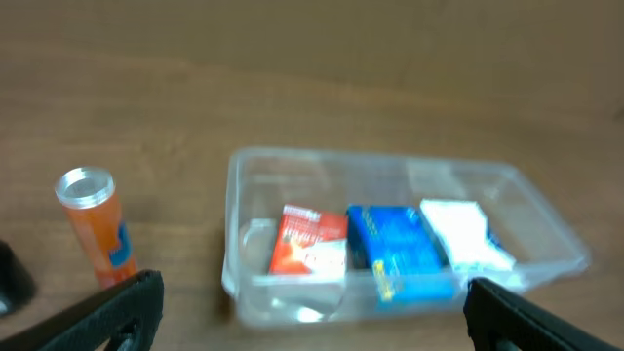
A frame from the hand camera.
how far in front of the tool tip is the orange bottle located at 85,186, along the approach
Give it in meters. 0.089 m
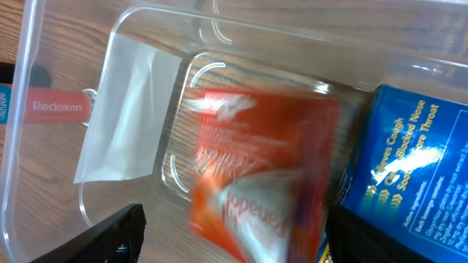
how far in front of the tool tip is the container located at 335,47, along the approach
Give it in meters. 0.079 m
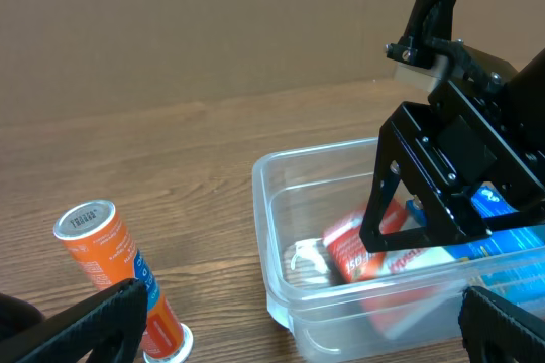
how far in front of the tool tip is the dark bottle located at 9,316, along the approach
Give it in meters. 0.066 m
